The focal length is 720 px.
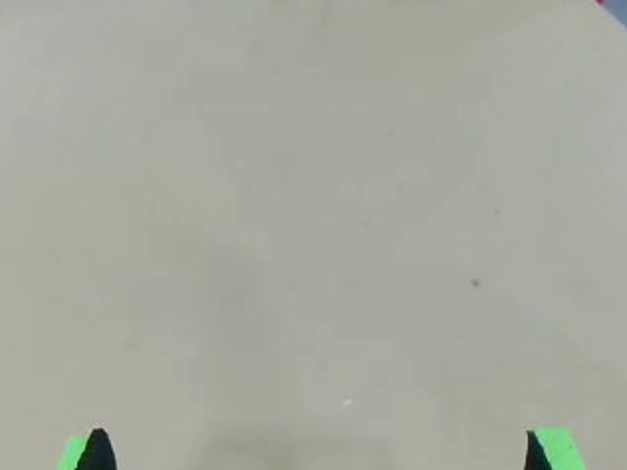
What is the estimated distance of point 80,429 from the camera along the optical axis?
41.1 cm

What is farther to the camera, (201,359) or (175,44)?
(175,44)

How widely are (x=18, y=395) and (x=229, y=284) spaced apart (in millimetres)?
151

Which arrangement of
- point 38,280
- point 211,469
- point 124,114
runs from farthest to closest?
point 124,114, point 38,280, point 211,469

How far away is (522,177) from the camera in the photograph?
48.0cm

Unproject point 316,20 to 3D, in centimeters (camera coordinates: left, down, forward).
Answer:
(-0.2, -15.7, 51.4)

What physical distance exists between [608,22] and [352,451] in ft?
1.267

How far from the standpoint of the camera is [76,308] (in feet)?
1.432

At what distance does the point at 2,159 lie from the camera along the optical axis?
0.467 m

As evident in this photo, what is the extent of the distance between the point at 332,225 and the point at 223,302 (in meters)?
0.085

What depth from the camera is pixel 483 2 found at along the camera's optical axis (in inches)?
20.81

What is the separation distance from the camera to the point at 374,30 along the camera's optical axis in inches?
20.21

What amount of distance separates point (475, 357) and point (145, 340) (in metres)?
0.204

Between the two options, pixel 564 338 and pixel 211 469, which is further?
pixel 564 338

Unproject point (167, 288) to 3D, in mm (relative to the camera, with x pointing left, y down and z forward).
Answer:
(91, 33, 443)

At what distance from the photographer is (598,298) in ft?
1.487

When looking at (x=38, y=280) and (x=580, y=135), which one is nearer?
(x=38, y=280)

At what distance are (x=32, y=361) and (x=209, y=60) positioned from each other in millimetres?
239

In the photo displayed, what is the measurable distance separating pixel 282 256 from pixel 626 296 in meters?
0.232

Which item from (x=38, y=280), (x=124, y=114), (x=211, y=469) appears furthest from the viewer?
(x=124, y=114)

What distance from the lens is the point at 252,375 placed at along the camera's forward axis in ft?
1.403

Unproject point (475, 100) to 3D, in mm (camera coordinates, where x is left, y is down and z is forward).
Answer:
(-115, -96, 498)

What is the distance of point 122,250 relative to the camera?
45.0 centimetres
